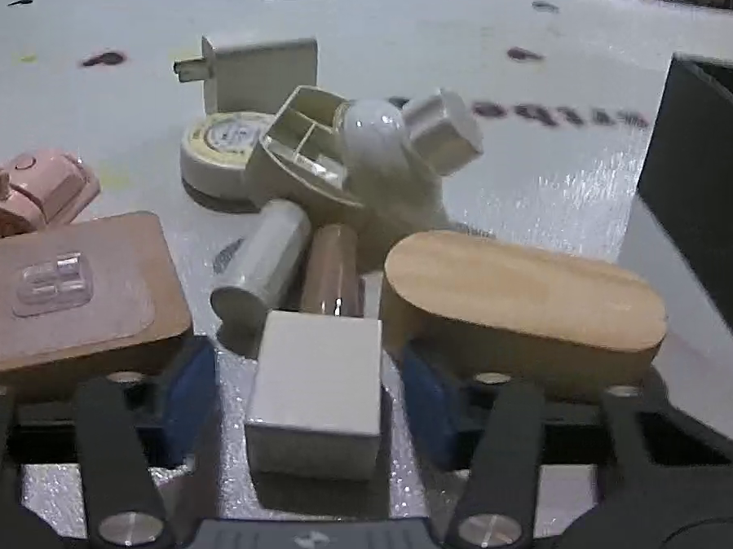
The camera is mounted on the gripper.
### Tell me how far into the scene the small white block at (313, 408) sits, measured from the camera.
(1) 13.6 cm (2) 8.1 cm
(1)

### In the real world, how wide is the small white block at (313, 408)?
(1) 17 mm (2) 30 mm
(2)

